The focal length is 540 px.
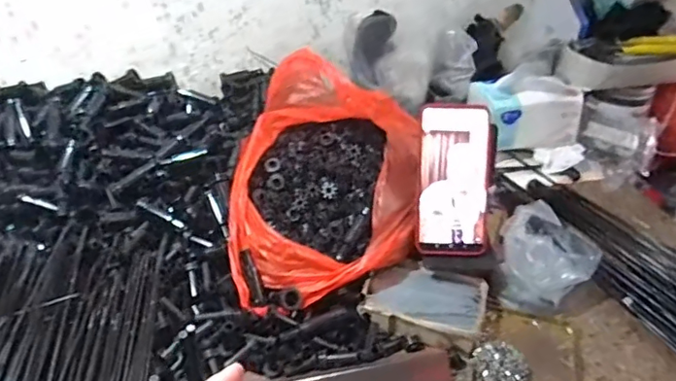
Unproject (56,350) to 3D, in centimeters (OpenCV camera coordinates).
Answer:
(-26.4, 15.0, 50.9)

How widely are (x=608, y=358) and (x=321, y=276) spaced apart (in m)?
0.312

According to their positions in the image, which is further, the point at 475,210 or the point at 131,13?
the point at 131,13

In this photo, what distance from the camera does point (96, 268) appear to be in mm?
590

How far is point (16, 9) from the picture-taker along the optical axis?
733 mm

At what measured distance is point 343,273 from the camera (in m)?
0.583

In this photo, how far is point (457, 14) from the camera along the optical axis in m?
0.915

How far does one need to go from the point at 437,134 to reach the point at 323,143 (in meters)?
0.166

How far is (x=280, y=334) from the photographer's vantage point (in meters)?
0.557

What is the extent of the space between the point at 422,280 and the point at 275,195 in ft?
0.652

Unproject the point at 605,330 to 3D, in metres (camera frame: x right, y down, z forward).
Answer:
(0.292, 0.153, 0.591)

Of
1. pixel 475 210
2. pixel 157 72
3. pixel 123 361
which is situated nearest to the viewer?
pixel 123 361

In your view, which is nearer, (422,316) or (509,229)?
(422,316)

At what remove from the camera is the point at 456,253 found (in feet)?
1.989

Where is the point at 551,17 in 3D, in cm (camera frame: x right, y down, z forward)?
(35.3, -28.5, 89.7)

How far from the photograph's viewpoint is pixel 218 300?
58.9 cm

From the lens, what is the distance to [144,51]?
31.75 inches

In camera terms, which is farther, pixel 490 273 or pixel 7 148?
pixel 7 148

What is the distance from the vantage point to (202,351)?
552 millimetres

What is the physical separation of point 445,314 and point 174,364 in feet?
0.934

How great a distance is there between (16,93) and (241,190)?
40.2 centimetres

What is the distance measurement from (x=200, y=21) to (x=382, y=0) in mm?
288

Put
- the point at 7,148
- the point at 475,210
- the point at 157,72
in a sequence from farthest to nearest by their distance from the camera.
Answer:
1. the point at 157,72
2. the point at 7,148
3. the point at 475,210
